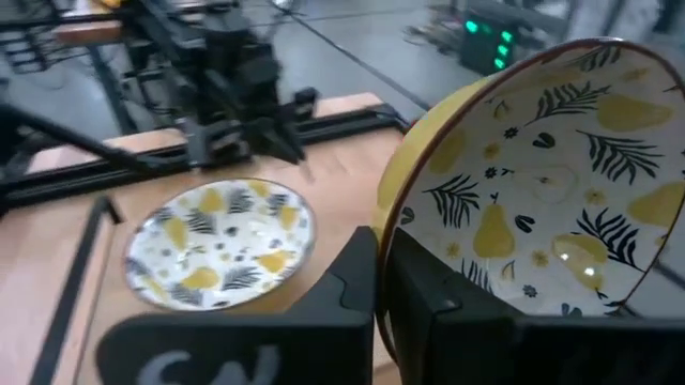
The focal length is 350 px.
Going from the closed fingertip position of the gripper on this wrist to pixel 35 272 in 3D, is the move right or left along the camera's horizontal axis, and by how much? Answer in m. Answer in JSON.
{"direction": "left", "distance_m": 0.444}

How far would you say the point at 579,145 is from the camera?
0.451 ft

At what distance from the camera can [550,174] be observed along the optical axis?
14.5cm

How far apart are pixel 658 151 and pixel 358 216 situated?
445 millimetres

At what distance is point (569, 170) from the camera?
0.143m

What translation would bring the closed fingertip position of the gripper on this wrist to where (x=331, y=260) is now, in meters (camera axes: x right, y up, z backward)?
(-0.027, -0.076, -0.381)

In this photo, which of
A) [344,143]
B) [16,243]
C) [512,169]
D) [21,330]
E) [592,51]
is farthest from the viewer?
[344,143]

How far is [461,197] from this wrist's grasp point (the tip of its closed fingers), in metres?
0.054

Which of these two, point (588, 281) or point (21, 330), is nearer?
point (588, 281)

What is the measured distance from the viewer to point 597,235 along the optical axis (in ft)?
0.482

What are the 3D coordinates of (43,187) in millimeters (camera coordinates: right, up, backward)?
(-537, 11, -614)

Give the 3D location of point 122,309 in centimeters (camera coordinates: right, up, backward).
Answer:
(-28.2, -14.8, -43.8)

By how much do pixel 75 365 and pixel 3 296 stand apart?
0.171 m

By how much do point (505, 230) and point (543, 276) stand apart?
26mm

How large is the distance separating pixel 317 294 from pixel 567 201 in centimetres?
13.3

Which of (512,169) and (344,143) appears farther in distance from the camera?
(344,143)

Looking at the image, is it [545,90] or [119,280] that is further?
[119,280]

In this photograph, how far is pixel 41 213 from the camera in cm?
58.2

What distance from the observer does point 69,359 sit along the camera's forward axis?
38.5 centimetres

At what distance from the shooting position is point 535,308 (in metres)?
0.147

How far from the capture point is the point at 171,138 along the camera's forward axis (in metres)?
0.775

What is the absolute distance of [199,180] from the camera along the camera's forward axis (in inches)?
25.65

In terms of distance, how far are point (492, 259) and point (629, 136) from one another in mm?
70

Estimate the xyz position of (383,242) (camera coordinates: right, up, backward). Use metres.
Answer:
(0.011, -0.013, -0.091)

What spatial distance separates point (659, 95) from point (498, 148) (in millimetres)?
53

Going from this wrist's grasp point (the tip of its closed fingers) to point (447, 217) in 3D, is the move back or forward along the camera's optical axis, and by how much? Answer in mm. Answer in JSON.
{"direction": "forward", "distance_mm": 33}

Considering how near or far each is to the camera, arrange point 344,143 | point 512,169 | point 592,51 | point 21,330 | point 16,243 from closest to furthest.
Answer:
point 592,51 < point 512,169 < point 21,330 < point 16,243 < point 344,143
